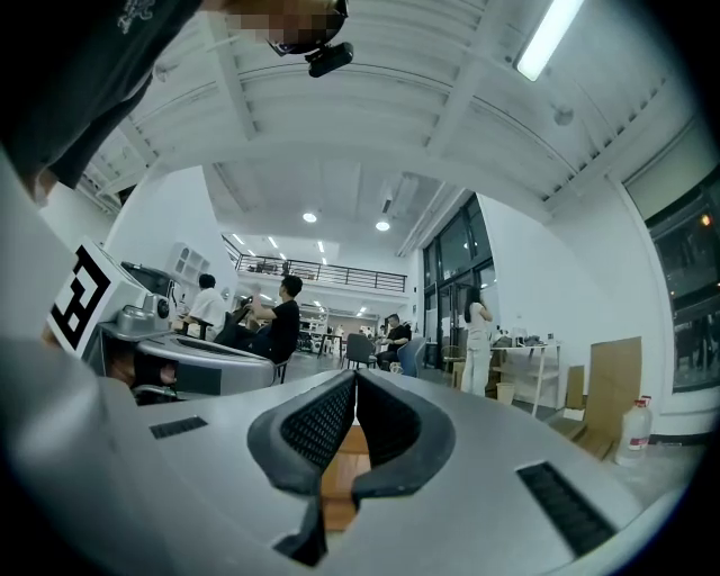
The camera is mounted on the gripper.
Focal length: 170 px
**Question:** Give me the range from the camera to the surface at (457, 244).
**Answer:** 4.61 metres

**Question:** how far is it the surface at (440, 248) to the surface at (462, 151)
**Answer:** 4.73 metres

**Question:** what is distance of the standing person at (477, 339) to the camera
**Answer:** 1.91 metres

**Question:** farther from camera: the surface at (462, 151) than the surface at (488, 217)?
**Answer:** no

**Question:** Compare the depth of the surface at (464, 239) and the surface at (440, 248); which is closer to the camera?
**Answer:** the surface at (464, 239)

